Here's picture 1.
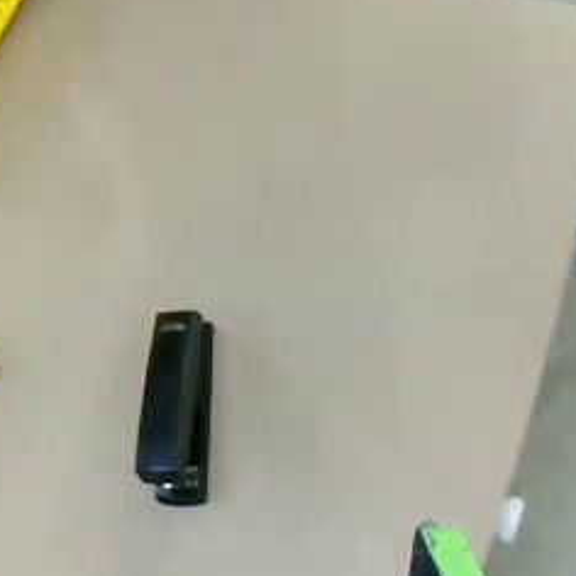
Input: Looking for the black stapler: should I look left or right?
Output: left
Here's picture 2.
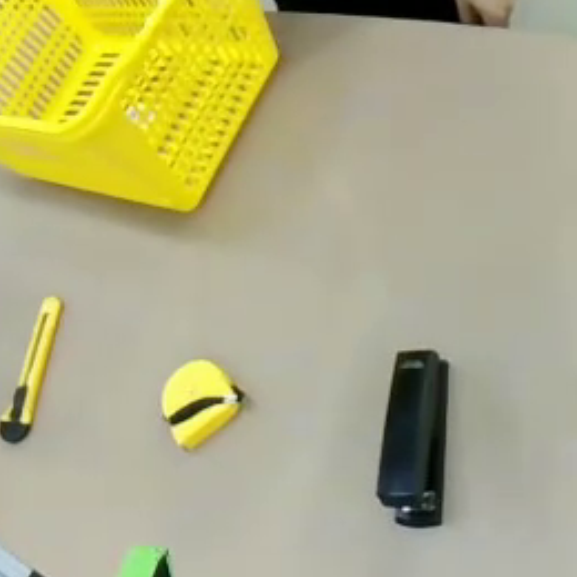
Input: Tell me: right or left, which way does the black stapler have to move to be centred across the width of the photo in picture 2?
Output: left
